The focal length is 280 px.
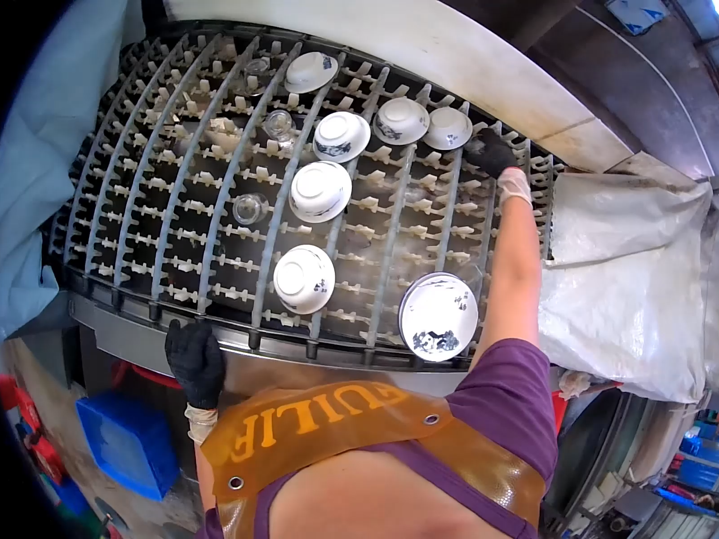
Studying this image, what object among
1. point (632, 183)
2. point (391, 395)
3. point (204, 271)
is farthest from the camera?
point (632, 183)

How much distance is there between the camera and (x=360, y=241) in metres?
0.794

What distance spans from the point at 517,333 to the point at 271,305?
39.7 cm

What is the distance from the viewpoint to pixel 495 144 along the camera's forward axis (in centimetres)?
44.6

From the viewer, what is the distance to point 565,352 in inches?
17.39

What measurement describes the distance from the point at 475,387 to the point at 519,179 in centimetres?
36.5

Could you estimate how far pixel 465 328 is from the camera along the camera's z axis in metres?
0.489

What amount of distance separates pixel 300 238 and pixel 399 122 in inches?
11.34

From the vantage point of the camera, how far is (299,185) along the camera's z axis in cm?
43.6

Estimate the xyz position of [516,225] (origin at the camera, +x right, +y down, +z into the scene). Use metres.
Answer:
(0.245, -0.070, 0.380)

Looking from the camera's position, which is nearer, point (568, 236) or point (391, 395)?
point (391, 395)

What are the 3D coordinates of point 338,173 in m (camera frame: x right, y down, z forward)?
(-0.039, -0.161, 0.445)

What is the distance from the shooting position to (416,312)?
0.465 m

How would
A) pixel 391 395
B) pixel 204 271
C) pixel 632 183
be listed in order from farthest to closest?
pixel 632 183
pixel 204 271
pixel 391 395

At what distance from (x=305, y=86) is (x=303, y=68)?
44mm

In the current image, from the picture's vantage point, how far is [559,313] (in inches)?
21.08

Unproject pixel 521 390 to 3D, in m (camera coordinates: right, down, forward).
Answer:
(0.141, 0.110, 0.199)

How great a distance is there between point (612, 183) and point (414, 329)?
69.4 centimetres

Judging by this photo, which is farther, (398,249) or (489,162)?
(398,249)

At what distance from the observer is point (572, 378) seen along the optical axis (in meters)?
0.549

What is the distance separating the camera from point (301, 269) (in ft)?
1.396

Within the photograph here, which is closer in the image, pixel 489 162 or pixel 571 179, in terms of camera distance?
pixel 489 162

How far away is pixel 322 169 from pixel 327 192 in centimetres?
4.4
